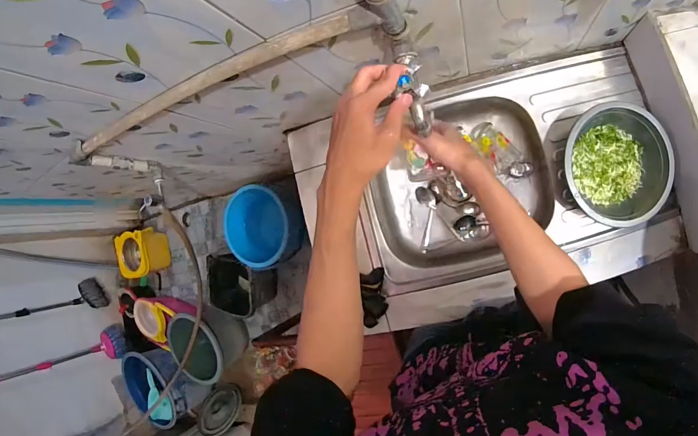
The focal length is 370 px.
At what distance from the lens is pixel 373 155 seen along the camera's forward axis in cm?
38.4

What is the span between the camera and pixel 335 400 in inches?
33.28

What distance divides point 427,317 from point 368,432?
42.6 cm

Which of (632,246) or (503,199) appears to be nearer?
(503,199)

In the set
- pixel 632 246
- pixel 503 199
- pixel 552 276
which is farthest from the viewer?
pixel 632 246

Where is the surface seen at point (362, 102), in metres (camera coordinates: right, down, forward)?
(0.012, -0.120, 0.371)

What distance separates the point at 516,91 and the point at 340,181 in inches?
20.39

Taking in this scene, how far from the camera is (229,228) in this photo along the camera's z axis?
1.410m

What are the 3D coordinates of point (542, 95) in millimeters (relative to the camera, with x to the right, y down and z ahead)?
(399, -254, 660)

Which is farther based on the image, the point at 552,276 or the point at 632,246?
the point at 632,246

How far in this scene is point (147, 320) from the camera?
1.769 m

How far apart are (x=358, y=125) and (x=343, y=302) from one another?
0.628 ft

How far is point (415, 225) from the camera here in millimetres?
855

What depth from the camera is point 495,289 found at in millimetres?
731

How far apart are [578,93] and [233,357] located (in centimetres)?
186.6

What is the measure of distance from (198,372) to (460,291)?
139.0 centimetres

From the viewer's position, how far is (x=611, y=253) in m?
0.619

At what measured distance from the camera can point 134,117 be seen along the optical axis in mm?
503

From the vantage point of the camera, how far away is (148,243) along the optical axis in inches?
68.21

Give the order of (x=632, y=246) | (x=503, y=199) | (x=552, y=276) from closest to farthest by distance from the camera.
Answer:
(x=552, y=276), (x=503, y=199), (x=632, y=246)

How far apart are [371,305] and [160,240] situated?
1.504 meters

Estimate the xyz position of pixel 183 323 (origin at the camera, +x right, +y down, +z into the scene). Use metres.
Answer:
(-0.765, 0.484, 1.508)
